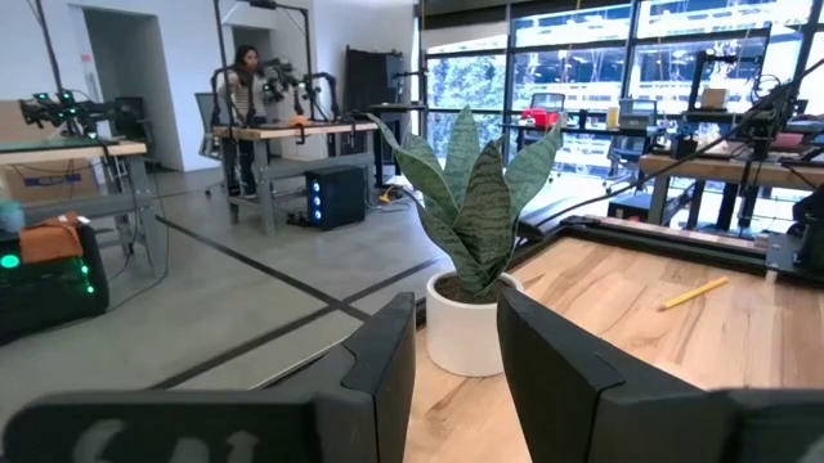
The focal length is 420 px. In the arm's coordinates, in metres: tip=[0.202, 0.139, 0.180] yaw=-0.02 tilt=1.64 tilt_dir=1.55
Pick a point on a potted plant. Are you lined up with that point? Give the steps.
Potted plant: at (477, 194)
Spot straight below the gripper: below the image
Gap right in the image ≈ 0.036 m
Gap up in the image ≈ 0.220 m
Image right, in the arm's axes = (cos(yaw), sin(yaw)) = (cos(-0.02), sin(-0.02)) = (1.000, -0.020)
Image up, in the arm's axes = (-sin(yaw), cos(yaw)) = (0.020, 1.000)
Move = gap right × image right + gap up × image up = 0.036 × (1.000, -0.020) + 0.220 × (0.020, 1.000) = (0.040, 0.219) m
Goal = tip + move = (0.202, 0.139) + (0.040, 0.219) = (0.242, 0.358) m
Distance to move = √(0.040² + 0.219²) = 0.223 m
Lined up (within 0.02 m)? 0.223 ≥ 0.02, so no
